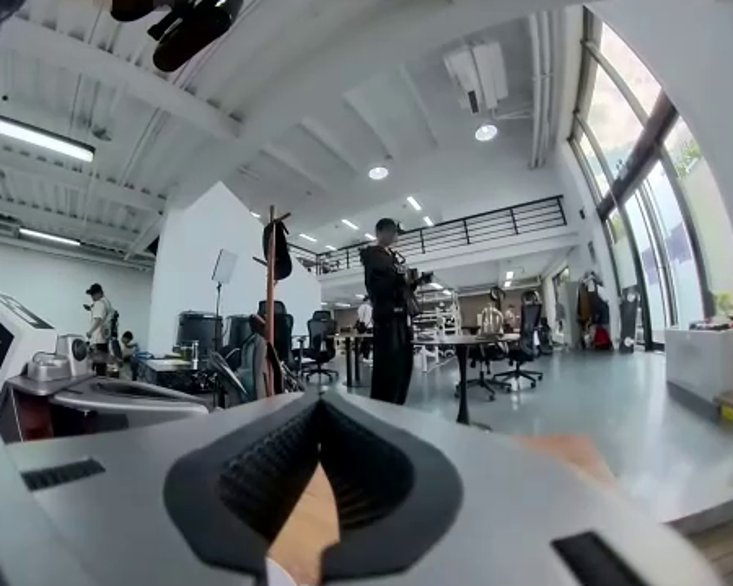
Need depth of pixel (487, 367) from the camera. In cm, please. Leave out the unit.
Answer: 265.3
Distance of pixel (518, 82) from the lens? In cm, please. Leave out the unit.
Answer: 333.9
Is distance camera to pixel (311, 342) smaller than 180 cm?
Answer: no
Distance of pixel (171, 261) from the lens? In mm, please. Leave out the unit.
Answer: 2571
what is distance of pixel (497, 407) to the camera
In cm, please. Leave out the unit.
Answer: 216.4
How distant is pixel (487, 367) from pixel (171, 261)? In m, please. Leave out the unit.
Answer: 4.063
